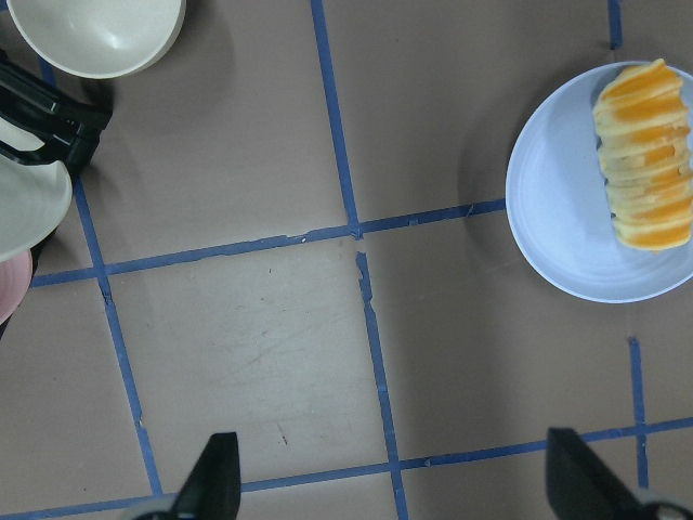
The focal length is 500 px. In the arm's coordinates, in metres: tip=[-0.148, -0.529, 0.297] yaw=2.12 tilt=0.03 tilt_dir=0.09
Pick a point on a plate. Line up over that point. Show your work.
Plate: at (559, 216)
Where the gripper would land: (369, 278)
Offset right in the picture ≈ 0.169 m
Offset up in the picture ≈ 0.055 m
Picture right, in the arm's axes = (cos(yaw), sin(yaw)) = (cos(2.12), sin(2.12)) = (-0.522, 0.853)
Picture up, in the arm's axes = (-sin(yaw), cos(yaw)) = (-0.853, -0.522)
Move = offset right · picture right + offset up · picture up = 0.169 · (-0.522, 0.853) + 0.055 · (-0.853, -0.522) = (-0.135, 0.115) m
Target = tip + move = (-0.148, -0.529) + (-0.135, 0.115) = (-0.283, -0.414) m
Length of the move = √((-0.135)² + 0.115²) = 0.177 m
Lined up before moving (within 0.02 m)? 0.177 ≥ 0.02, so no
